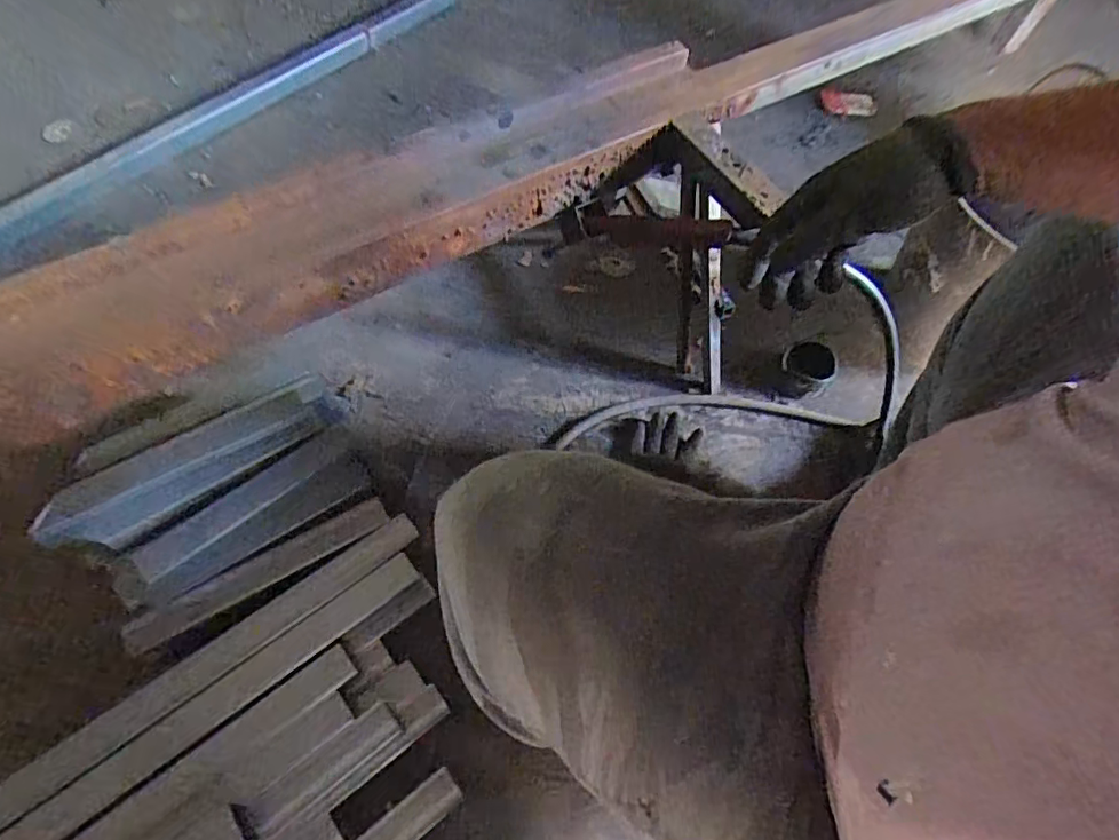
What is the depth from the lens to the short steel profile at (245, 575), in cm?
74.5
